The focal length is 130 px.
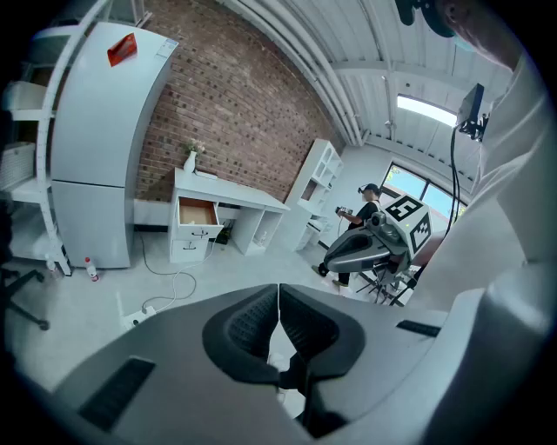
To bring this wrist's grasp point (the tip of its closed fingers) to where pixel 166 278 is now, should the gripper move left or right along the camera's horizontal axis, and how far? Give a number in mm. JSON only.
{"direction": "left", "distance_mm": 1029}

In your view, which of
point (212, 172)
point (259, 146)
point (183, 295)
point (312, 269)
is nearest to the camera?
point (183, 295)

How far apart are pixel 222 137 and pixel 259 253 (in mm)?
1627

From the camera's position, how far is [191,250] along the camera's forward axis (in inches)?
44.74

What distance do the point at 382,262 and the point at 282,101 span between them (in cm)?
224.4

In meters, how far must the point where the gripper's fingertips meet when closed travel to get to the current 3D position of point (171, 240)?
1.274

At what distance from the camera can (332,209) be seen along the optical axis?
347.0 centimetres

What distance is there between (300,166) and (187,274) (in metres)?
2.541

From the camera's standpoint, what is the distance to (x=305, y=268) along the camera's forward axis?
210.8 centimetres

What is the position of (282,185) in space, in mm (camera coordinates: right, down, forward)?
(17, -650, 2465)

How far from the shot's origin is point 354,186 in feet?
10.517

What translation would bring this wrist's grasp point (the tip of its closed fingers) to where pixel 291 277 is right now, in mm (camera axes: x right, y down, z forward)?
(139, 767, 1643)

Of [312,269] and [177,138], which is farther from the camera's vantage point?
[312,269]

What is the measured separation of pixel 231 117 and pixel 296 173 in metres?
1.605

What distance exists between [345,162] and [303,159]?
1.694 m

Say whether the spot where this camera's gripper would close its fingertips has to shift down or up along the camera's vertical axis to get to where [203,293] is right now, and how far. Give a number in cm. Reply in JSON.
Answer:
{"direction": "down", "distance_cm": 60.5}

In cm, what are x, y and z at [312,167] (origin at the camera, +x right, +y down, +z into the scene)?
(58.9, -98.6, 234.8)

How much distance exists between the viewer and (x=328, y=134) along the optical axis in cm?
262.8

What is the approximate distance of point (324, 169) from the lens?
2486 millimetres

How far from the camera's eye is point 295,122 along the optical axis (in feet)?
6.228

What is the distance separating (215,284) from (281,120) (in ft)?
7.553

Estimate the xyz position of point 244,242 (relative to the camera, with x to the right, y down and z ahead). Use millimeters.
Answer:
(-506, 318, 1727)

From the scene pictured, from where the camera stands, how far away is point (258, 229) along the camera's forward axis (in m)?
1.949

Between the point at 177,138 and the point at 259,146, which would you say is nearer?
the point at 177,138

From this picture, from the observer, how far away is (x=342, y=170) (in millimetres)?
3413

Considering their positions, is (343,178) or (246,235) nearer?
(246,235)

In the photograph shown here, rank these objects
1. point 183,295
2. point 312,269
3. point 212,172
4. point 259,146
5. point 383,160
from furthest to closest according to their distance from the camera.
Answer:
1. point 383,160
2. point 312,269
3. point 259,146
4. point 212,172
5. point 183,295
